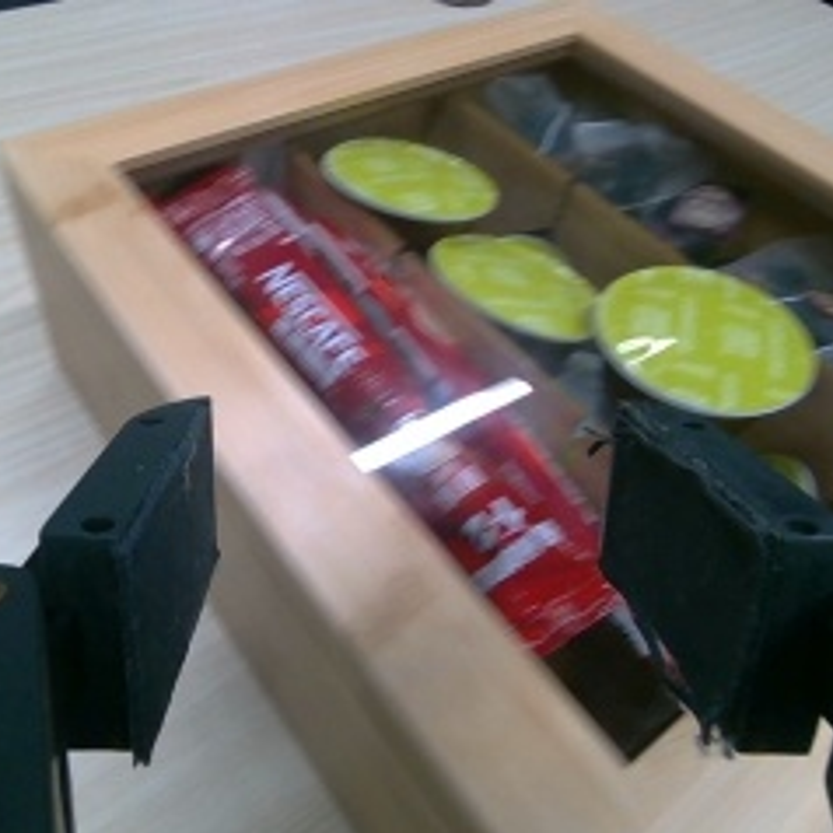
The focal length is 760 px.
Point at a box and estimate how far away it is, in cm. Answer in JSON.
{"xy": [456, 747], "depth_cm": 11.6}
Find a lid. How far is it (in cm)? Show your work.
Pixel: (708, 344)
Edge pixels: (596, 306), (812, 378)
Size in pixels = √((812 − 596)² + (378 − 306)²) = 228 px
Physical size ≈ 5.4 cm
Depth = focal length × physical size ÷ size in pixels = 760 × 5.4 ÷ 228 = 18.0 cm
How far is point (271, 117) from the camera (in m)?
0.227
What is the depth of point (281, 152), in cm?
23.4
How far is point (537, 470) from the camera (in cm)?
17.6
